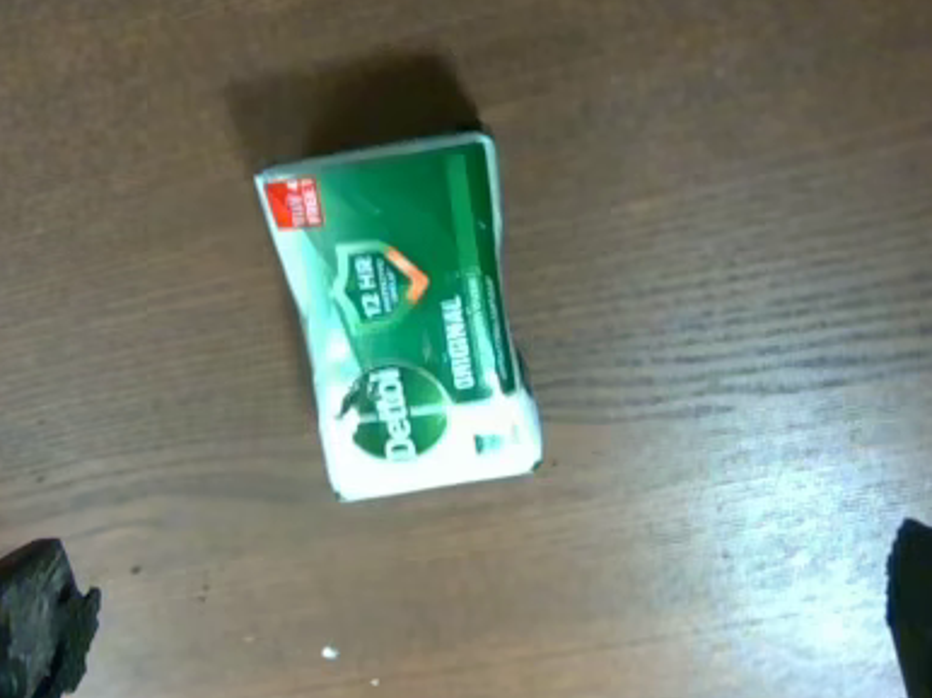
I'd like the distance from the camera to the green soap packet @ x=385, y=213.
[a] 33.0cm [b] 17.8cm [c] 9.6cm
[b]
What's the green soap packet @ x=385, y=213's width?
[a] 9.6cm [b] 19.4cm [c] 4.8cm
[c]
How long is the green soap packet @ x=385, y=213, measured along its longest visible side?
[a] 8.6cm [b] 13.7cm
[a]
